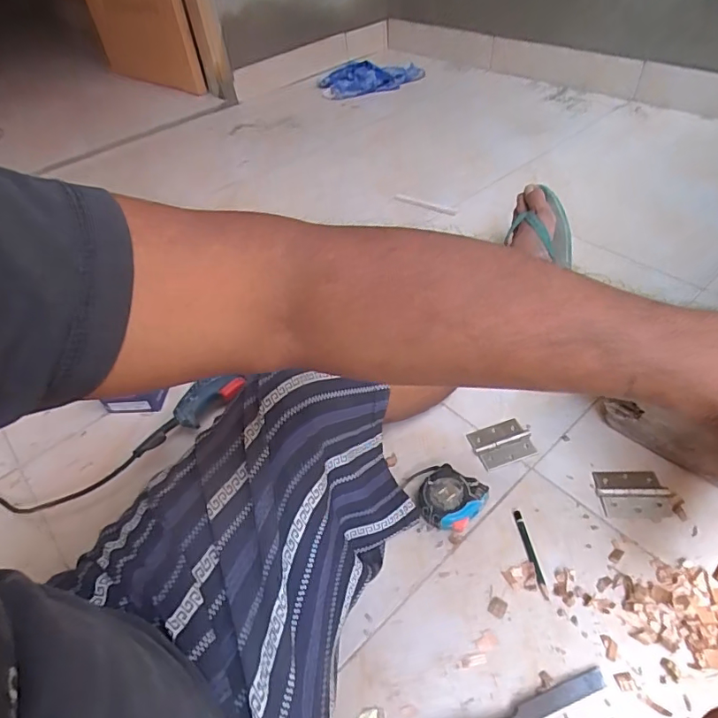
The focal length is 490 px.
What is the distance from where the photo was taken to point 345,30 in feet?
5.810

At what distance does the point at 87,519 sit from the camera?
646 millimetres

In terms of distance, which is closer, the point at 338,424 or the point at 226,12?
the point at 338,424

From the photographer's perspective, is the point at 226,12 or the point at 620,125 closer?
the point at 620,125

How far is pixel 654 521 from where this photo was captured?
57.3 centimetres

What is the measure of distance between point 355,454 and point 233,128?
141.2 centimetres

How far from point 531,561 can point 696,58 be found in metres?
1.355

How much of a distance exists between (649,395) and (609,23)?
146.4 cm

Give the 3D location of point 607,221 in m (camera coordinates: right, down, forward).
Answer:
(0.537, -0.298, 1.067)

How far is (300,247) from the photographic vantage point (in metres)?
0.250

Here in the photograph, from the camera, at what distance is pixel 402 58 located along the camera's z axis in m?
1.927

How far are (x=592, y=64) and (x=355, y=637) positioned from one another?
1574mm

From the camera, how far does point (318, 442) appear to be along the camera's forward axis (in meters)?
0.499

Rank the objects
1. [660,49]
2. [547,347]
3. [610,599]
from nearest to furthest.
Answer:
1. [547,347]
2. [610,599]
3. [660,49]

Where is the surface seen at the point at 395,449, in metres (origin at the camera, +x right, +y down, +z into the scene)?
(0.050, 0.124, 0.671)

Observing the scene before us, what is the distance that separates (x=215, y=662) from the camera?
0.347m

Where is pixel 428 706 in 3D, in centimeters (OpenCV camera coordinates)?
(6.6, 33.1, 47.0)

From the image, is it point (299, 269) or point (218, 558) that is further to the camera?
point (218, 558)

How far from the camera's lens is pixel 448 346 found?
258mm

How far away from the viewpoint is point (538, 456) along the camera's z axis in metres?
0.644

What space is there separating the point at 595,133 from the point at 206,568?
1.352m

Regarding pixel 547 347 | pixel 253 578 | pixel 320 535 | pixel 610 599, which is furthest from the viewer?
pixel 610 599

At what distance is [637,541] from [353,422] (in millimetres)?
349
